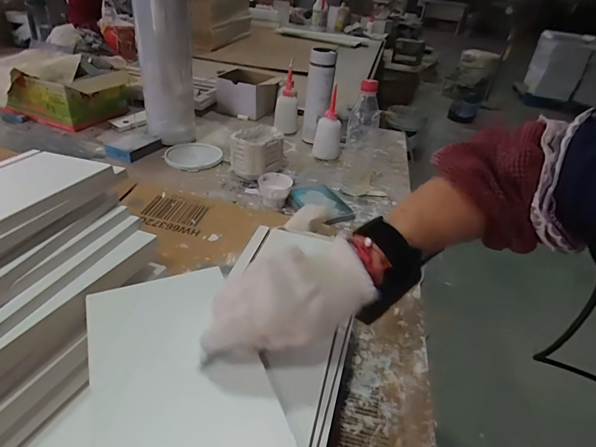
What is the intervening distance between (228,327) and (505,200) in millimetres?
233

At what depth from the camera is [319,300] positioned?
0.273 m

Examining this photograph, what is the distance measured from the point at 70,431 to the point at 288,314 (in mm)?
239

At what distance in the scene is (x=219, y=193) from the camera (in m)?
0.731

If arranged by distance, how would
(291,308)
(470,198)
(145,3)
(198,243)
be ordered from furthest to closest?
(145,3) → (198,243) → (470,198) → (291,308)

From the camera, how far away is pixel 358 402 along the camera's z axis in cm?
40.3

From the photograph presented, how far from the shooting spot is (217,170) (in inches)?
31.80

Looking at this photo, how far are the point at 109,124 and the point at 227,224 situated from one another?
505 millimetres

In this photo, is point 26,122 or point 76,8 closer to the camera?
point 26,122

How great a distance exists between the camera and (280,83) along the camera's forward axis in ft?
3.537

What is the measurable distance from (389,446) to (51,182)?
44.6 centimetres

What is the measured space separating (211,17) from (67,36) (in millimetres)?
574

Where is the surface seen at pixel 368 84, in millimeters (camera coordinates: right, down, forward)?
(128, -252, 679)

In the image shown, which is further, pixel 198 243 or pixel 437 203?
pixel 198 243

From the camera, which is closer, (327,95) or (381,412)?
(381,412)

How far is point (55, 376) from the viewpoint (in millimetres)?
337

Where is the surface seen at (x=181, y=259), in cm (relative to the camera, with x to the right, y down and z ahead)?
(-17.3, 5.3, 55.9)

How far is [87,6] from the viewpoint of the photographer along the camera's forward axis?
1.580 m

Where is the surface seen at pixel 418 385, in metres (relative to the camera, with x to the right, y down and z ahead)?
(0.140, 0.189, 0.437)

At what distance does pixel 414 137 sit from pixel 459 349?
1667 millimetres

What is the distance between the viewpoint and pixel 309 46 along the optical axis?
2.242m

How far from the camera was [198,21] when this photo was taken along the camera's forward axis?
5.270ft

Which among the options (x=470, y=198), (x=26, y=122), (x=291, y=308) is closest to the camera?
(x=291, y=308)
